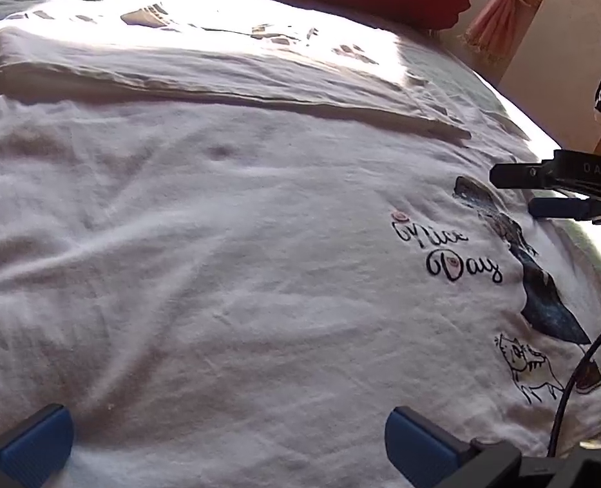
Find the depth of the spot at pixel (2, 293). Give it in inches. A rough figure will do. Depth: 6 in.
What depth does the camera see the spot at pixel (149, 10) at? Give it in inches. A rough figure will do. Somewhere near 17 in.
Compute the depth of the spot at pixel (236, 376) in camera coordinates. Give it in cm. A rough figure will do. Close to 16 cm.
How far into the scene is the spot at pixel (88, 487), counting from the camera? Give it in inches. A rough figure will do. 5 in or so.
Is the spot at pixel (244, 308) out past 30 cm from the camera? no
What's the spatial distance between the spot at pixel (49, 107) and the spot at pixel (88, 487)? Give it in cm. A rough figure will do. My estimate is 21 cm.
